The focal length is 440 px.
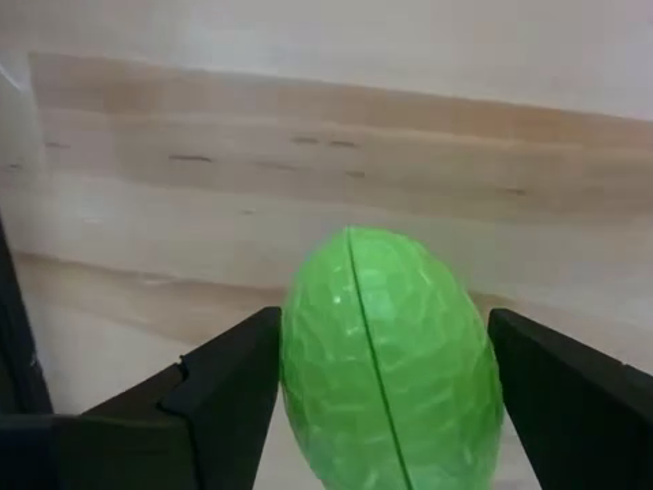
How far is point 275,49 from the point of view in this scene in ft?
0.344

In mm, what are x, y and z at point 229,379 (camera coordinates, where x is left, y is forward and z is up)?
(15, 70, -21)

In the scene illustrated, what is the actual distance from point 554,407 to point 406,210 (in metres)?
0.057

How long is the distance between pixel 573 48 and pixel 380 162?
47 mm

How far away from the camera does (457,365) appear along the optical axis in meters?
0.080

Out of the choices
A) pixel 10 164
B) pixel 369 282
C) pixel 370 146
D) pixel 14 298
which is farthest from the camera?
pixel 14 298

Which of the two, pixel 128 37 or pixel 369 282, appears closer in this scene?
pixel 369 282

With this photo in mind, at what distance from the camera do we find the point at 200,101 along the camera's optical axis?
0.384ft

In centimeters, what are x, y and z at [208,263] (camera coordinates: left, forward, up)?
(3.7, 14.1, -0.6)

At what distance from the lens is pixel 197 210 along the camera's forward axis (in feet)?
0.437

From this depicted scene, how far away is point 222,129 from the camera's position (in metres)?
0.119

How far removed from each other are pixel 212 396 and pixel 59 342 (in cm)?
15.8

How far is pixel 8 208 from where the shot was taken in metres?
0.164

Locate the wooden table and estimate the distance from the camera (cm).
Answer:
[453, 136], 10.1 cm

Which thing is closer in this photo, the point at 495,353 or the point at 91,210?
the point at 495,353

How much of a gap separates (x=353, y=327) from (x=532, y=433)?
41mm

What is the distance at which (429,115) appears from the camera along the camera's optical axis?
3.94 inches

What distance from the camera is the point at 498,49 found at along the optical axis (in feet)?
0.295

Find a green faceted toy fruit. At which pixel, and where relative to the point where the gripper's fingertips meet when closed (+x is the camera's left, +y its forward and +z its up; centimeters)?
[387, 357], offset (0.4, -3.1, 0.0)
